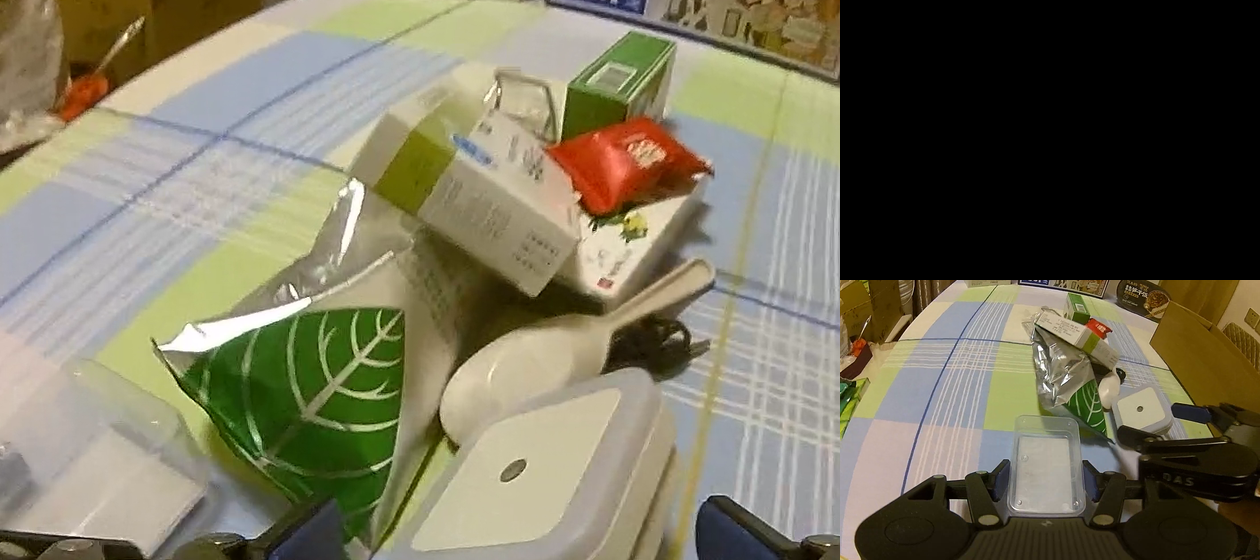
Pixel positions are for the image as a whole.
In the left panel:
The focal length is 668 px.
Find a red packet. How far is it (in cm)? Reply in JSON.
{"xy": [629, 158], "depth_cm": 26.3}
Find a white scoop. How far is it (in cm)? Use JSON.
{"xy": [521, 367], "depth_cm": 20.4}
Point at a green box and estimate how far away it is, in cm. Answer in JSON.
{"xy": [624, 82], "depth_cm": 29.4}
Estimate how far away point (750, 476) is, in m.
0.208
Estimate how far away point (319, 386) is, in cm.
17.4
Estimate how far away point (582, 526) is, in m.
0.112
